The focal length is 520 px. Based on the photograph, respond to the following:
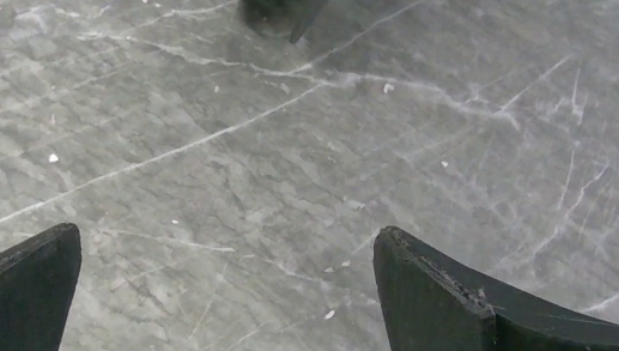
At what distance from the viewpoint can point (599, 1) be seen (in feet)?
1.713

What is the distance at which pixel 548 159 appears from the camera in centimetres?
46.1

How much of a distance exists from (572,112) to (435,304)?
43.4 centimetres

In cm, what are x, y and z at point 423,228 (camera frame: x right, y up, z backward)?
(8.6, -4.0, -41.4)

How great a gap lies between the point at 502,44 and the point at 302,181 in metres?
0.227

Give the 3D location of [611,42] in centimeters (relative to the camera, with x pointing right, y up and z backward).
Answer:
(27.6, 12.3, -51.2)

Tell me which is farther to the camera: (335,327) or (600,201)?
(600,201)

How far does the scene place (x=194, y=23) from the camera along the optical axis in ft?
1.337

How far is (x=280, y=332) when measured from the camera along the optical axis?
0.365m

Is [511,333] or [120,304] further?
[120,304]

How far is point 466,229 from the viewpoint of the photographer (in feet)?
1.392

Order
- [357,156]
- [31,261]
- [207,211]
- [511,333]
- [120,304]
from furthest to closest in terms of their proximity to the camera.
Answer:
[357,156] → [207,211] → [120,304] → [31,261] → [511,333]

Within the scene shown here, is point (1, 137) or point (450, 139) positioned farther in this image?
point (450, 139)

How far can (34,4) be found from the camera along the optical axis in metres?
0.376

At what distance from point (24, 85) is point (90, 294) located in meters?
0.161

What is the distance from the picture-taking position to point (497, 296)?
0.094 meters

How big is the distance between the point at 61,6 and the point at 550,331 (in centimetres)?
40.9

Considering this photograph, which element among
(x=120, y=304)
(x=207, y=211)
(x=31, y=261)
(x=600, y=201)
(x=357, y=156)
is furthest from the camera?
(x=600, y=201)

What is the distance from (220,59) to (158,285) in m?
0.180

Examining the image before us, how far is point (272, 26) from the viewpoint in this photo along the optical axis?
0.424 m

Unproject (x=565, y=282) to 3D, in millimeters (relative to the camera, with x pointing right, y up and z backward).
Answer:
(200, -84, -435)

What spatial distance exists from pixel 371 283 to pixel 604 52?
1.034 ft

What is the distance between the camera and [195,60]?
0.399 meters
